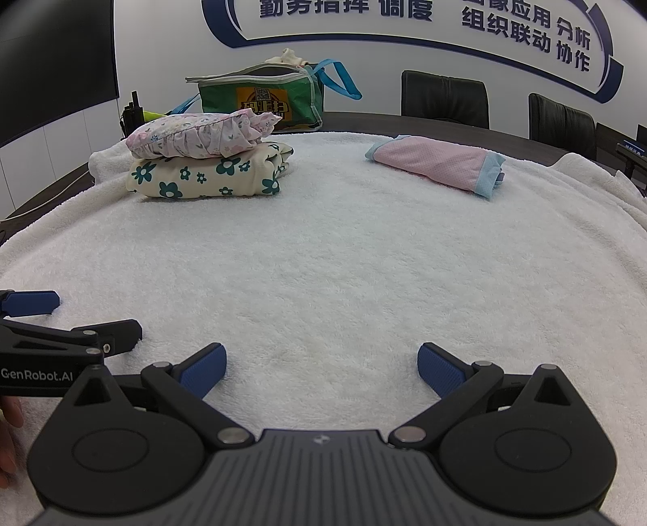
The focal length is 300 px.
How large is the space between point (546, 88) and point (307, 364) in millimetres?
3011

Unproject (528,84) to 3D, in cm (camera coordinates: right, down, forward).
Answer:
(174.5, -161.9, 176.7)

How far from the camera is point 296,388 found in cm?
13.9

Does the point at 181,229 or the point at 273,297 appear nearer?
the point at 273,297

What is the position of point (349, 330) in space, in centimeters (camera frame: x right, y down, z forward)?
(1.4, 3.2, 16.9)

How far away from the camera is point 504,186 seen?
14.12 inches

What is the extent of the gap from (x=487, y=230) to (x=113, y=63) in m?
2.882

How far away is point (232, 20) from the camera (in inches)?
72.19

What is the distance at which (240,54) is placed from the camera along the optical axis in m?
2.032

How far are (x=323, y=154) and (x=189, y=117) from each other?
0.714 ft

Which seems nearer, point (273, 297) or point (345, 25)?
point (273, 297)

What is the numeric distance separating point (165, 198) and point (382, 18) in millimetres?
2476

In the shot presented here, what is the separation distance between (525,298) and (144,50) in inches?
131.58

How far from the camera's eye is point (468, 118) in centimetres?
128.2

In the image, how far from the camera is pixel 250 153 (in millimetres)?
294

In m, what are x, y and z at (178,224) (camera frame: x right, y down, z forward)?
(-0.146, -0.048, 0.273)

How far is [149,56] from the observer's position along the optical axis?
1.974 m

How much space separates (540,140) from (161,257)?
1.643 metres

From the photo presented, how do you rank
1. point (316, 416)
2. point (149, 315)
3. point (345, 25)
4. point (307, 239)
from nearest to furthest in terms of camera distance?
1. point (316, 416)
2. point (149, 315)
3. point (307, 239)
4. point (345, 25)

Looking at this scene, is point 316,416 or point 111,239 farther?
point 111,239

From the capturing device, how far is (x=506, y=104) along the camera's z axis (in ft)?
6.357

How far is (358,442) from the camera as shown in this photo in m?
0.055

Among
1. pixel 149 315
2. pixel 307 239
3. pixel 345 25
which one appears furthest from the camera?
pixel 345 25
